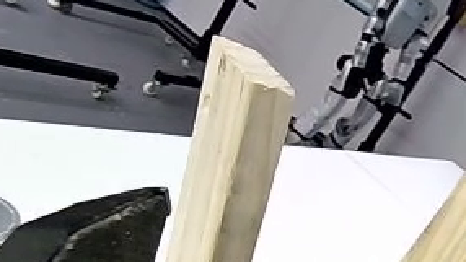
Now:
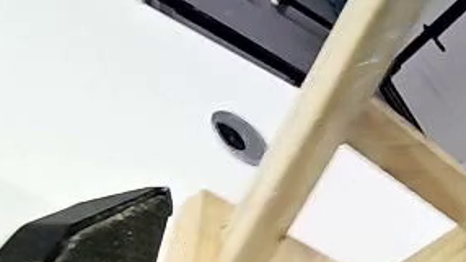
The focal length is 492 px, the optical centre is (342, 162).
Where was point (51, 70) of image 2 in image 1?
out of view
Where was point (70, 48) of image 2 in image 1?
out of view
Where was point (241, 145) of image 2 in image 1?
out of view
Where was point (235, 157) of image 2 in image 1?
out of view
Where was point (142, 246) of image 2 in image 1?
on the gripper
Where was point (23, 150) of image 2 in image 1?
out of view
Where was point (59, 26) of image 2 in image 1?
out of view
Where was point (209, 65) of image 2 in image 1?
out of view
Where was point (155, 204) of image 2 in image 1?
on the gripper
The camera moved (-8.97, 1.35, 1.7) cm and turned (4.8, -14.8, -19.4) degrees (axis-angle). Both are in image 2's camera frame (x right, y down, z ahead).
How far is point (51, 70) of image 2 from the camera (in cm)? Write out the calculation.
Same point in image 1: out of view, so can't triangulate
Depth by eye ≈ 29.9 cm
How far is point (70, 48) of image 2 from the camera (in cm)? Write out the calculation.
Same point in image 1: out of view, so can't triangulate
Depth by eye ≈ 32.5 cm
